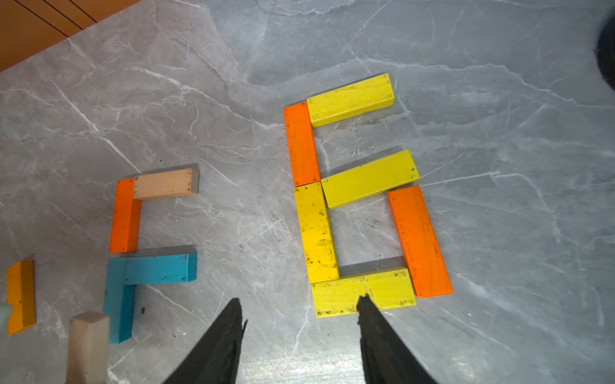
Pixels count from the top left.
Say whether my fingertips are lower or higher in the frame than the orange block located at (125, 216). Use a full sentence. The fingertips are lower in the frame.
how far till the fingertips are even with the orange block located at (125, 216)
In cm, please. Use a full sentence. Depth-wise, along the approach, the orange block located at (125, 216) lies in front of the fingers by 17.1 centimeters.
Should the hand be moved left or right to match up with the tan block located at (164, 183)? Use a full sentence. To center on the tan block located at (164, 183), the arm must translate left.
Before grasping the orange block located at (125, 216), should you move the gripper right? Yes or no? no
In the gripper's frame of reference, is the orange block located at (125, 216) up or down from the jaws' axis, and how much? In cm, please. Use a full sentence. For the arm to point straight at the orange block located at (125, 216), its up/down shift in the gripper's own frame is 6.8 centimeters down.
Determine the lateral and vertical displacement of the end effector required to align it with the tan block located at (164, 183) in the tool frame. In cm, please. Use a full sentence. The sideways and vertical offset from the gripper's axis to the tan block located at (164, 183) is 17.5 centimeters left and 3.0 centimeters down.
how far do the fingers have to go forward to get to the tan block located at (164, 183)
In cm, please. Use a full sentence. The remaining forward travel before the fingers are even with the tan block located at (164, 183) is 18.3 centimeters.
